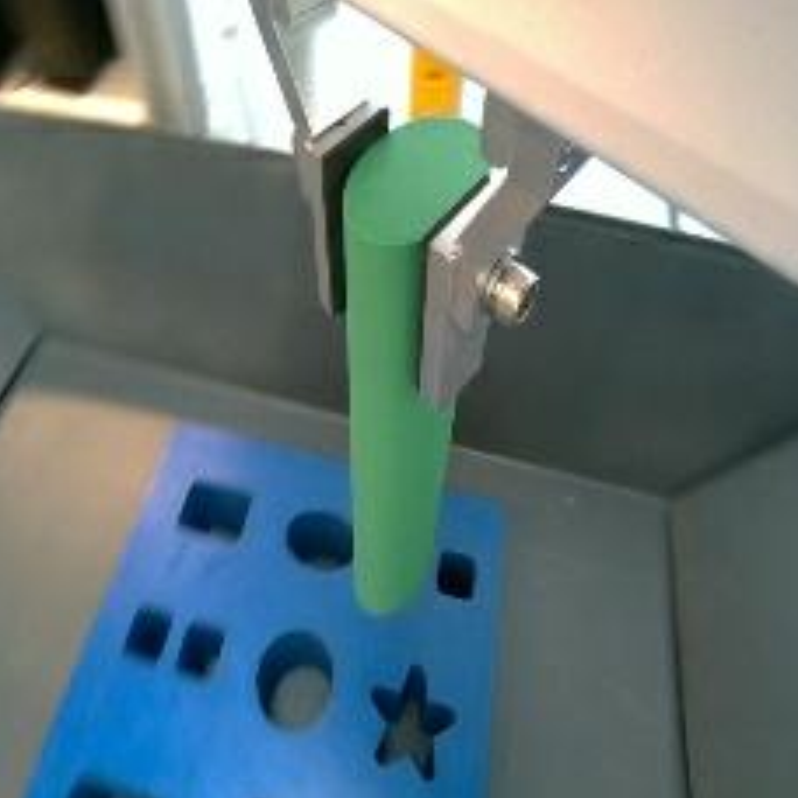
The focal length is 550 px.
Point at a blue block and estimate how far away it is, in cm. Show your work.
Pixel: (194, 743)
Edge pixels: (83, 656), (491, 684)
Span in pixels = √((491 − 83)² + (684 − 656)²) = 409 px
True span ≈ 23.1 cm
Depth = focal length × true span ÷ span in pixels = 550 × 23.1 ÷ 409 = 31.1 cm
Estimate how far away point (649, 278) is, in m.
0.334
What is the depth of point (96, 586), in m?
0.380
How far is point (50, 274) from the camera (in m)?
0.446
